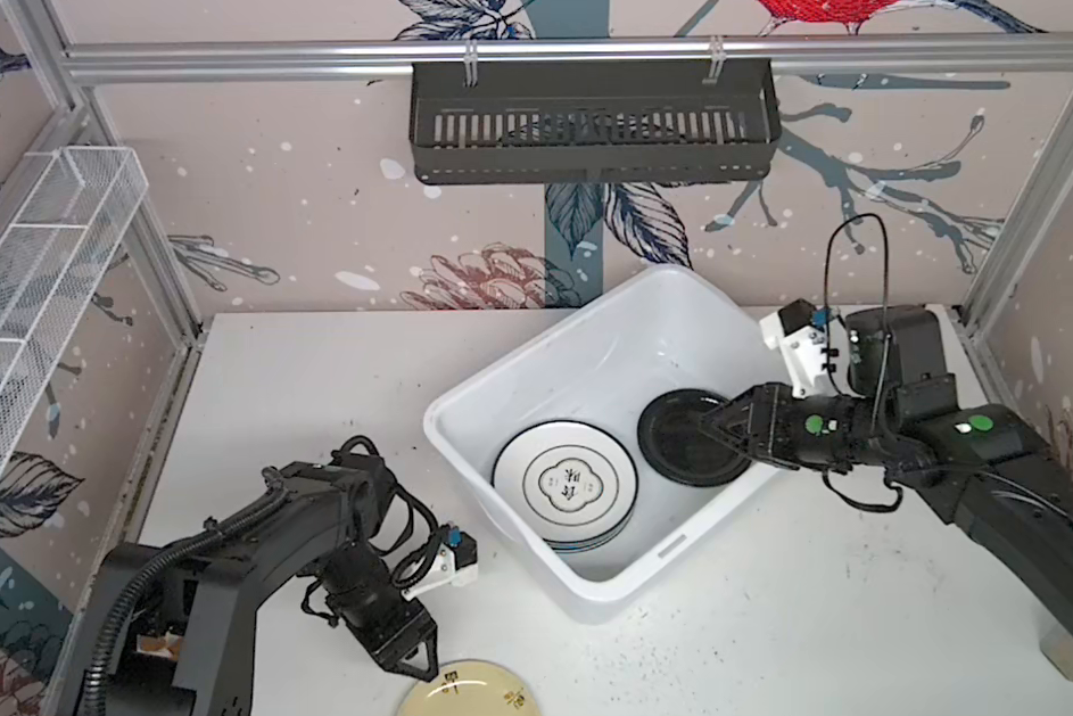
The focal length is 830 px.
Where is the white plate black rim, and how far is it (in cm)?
(571, 480), 102.5 cm
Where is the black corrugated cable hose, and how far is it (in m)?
(99, 631), 0.441 m
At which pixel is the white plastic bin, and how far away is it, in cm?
(657, 334), 112.7 cm
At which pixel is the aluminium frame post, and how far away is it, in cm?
(84, 121), 98.1 cm
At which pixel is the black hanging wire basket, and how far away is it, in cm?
(469, 123), 95.6 cm
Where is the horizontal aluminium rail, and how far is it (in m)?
(610, 52), 0.964 m
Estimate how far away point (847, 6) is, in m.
0.933
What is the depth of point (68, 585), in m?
0.990
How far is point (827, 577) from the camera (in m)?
0.967
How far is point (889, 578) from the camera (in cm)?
97.1
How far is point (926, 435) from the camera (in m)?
0.573
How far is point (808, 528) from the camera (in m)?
0.999
